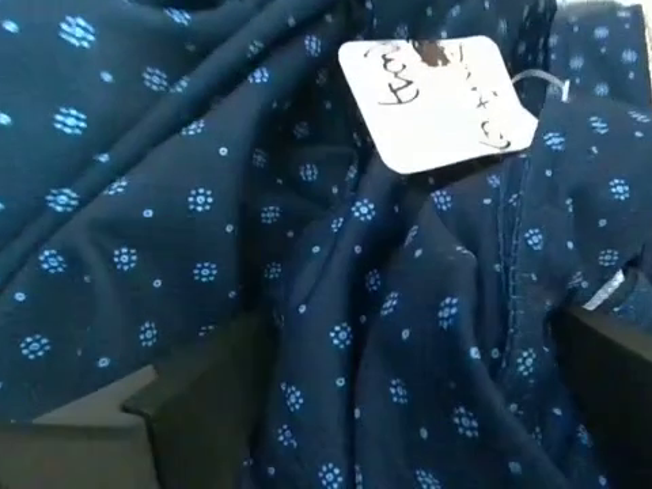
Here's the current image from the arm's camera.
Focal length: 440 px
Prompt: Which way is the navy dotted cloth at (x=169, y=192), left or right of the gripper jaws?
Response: Pretty sure it's left.

